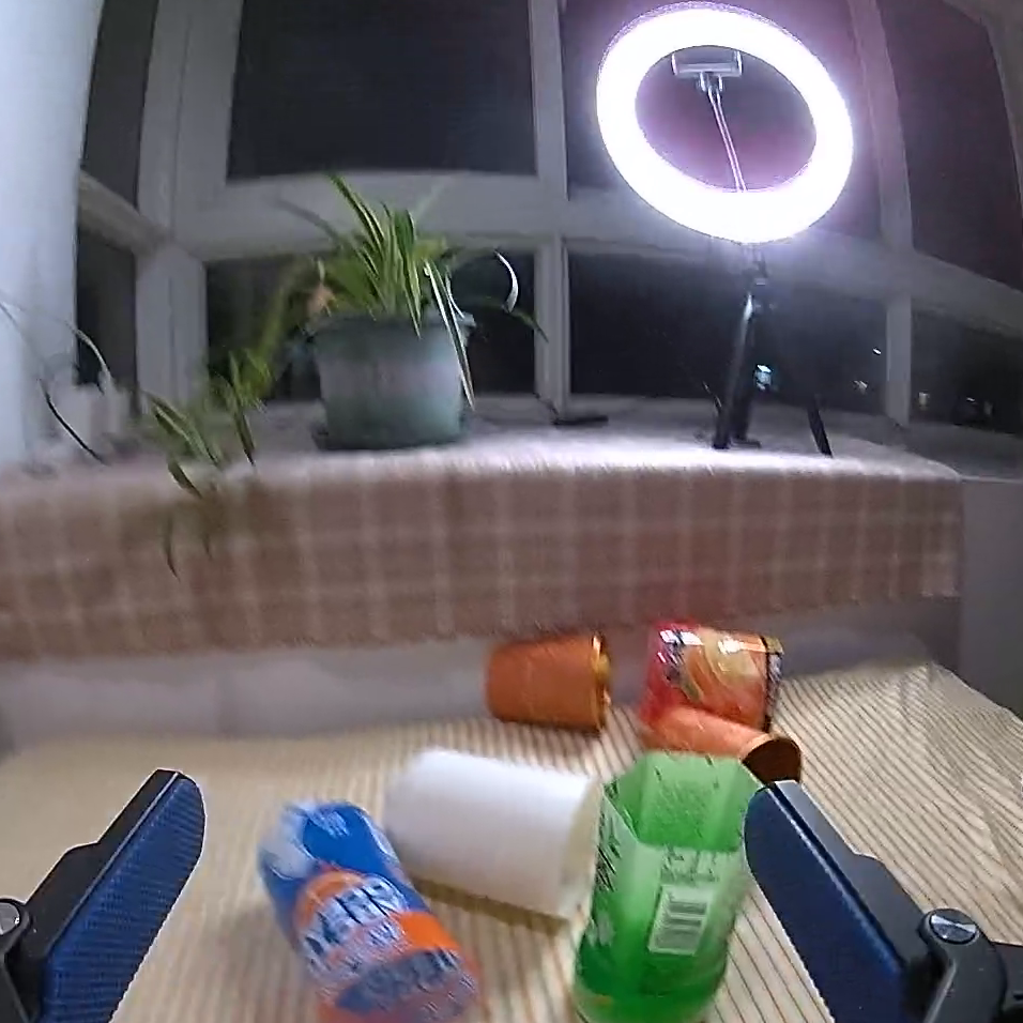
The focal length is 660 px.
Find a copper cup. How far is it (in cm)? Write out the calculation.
Position in the image: (546, 678)
Edge pixels: (546, 724), (549, 639)
Apparent size = sqrt((549 - 546)**2 + (724 - 639)**2) = 85 px
Physical size ~ 6.2 cm
Distance from the camera = focal length * physical size / apparent size = 660 * 6.2 / 85 = 48.1 cm
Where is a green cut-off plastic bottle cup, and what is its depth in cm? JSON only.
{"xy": [670, 887], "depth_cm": 19.7}
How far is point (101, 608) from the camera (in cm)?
45.0
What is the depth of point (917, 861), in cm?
30.4
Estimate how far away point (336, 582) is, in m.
0.474
